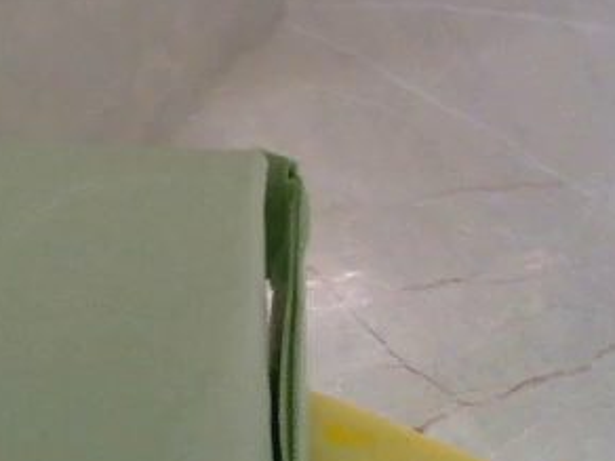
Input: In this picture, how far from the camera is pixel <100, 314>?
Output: 6.7cm
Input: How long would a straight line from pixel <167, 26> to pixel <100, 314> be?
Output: 6.4cm
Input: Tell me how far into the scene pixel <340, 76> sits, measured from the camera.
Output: 12.7cm
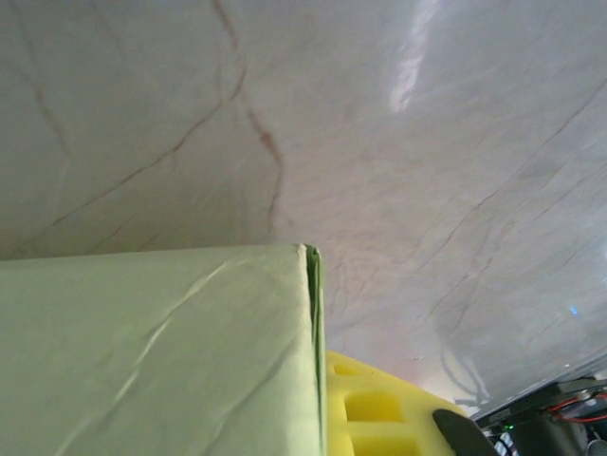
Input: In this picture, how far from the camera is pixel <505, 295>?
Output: 14.3cm
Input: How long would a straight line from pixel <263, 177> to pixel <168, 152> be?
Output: 1.7cm
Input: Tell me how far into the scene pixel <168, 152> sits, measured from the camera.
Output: 6.1cm
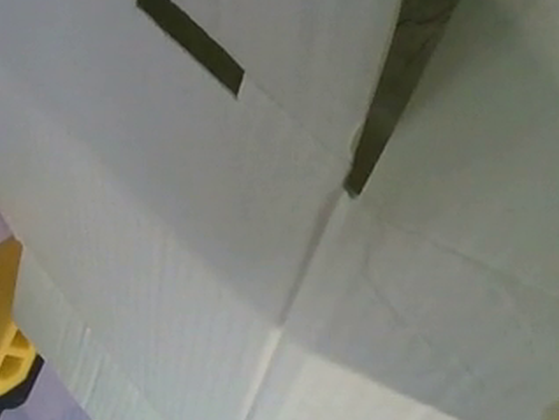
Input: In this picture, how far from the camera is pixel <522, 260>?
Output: 9.0cm
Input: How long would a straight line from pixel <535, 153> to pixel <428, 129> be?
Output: 1.4cm
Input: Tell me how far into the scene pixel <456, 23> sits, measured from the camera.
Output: 7.9cm
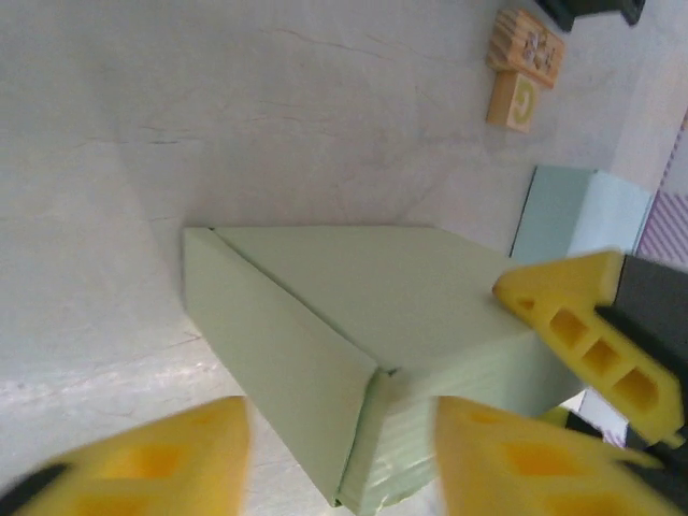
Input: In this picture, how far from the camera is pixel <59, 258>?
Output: 13.7cm
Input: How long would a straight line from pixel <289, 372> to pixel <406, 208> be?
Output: 14.8cm
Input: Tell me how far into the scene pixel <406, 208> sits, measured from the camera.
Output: 23.7cm
